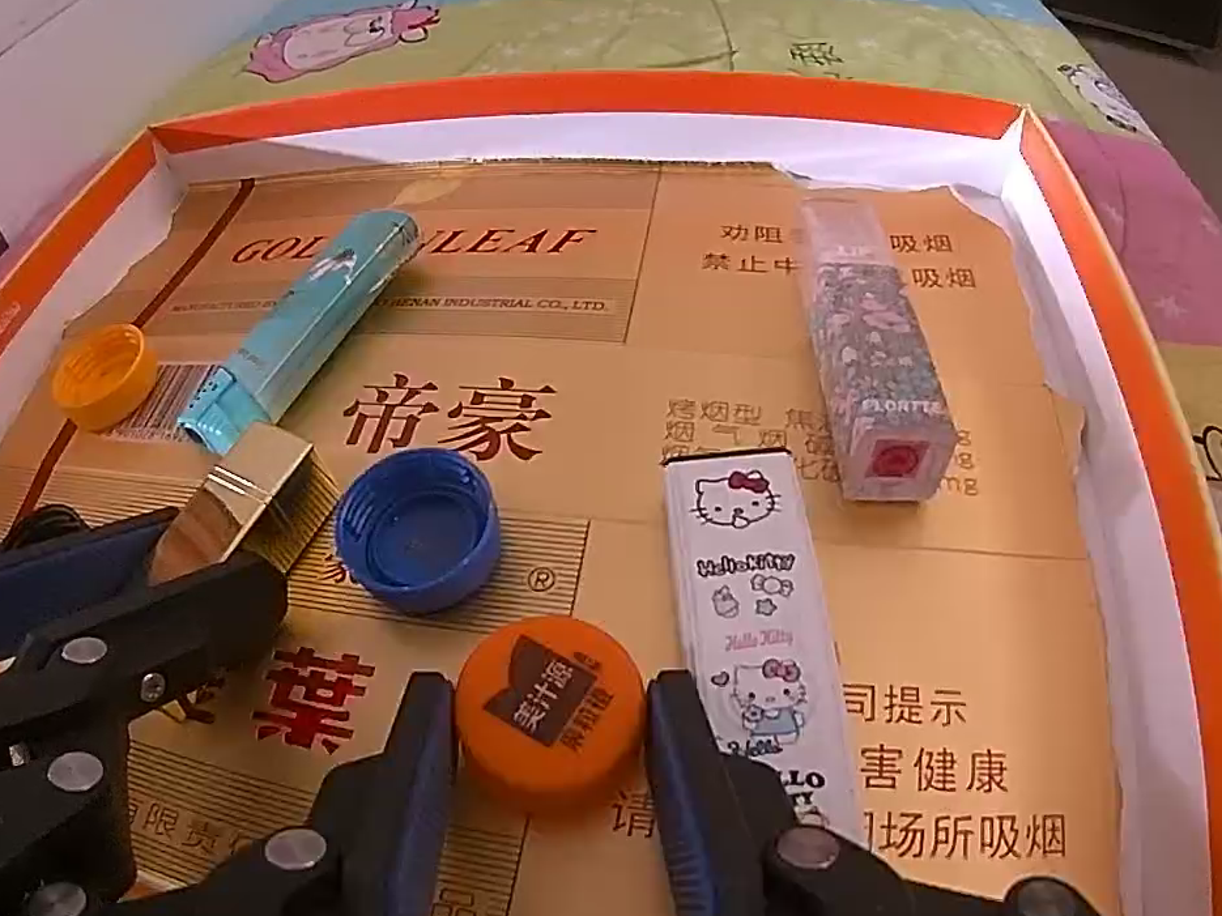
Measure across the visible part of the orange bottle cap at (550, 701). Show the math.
Actual size ~ 3.1 cm
Endpoints: (550, 616), (550, 814)
Size in pixels = 814 - 616 = 198 px
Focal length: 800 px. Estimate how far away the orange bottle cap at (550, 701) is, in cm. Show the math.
Depth = focal length * actual size / size in pixels = 800 * 3.1 / 198 = 12.5 cm
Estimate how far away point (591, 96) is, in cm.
22.0
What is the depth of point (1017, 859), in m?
0.106
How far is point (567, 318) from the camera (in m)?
0.192
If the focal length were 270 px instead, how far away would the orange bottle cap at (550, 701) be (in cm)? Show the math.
Depth = focal length * actual size / size in pixels = 270 * 3.1 / 198 = 4.2 cm
